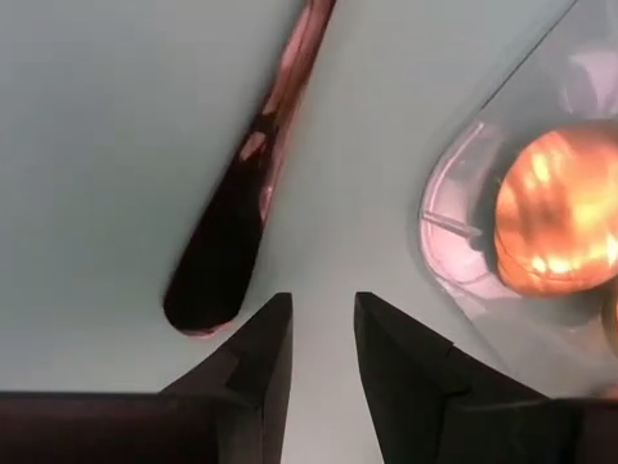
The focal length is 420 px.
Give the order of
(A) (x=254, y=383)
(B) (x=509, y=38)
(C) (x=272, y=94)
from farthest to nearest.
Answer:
1. (B) (x=509, y=38)
2. (C) (x=272, y=94)
3. (A) (x=254, y=383)

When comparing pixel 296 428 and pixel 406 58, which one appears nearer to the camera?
pixel 406 58

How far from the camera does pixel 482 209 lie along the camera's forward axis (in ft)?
0.467

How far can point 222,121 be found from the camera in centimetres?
9.8

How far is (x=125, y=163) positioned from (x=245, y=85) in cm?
3.3

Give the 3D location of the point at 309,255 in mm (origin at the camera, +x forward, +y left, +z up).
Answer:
(119, 0, -7)

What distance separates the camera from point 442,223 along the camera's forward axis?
0.137 meters

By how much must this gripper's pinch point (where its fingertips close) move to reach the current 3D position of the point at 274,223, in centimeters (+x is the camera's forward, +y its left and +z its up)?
(0.1, 1.2, 2.2)

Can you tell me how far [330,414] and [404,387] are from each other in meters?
0.078

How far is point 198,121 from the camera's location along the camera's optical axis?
9.5 cm

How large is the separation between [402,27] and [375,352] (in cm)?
8.3

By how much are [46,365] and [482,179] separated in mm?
136

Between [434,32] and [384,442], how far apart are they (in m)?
0.104

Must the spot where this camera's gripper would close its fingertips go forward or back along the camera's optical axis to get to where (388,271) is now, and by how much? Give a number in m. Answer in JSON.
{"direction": "forward", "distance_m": 0.024}

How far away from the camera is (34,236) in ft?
0.284

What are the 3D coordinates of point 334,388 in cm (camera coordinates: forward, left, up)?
(13.9, -0.8, -5.2)

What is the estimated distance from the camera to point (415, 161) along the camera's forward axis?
126 mm

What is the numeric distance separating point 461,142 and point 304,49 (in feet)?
0.193

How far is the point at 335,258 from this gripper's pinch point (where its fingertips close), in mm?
19

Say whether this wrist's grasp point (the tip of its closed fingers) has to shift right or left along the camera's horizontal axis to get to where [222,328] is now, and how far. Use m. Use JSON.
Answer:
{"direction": "left", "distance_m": 0.027}

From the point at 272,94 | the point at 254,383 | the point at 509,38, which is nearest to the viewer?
the point at 254,383

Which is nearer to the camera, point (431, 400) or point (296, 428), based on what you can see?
point (431, 400)

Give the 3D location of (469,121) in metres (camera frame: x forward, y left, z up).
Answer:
(0.130, -0.049, 0.034)

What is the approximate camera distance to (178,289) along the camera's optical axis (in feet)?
0.342

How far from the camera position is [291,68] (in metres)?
0.101

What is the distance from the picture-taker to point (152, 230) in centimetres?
9.7
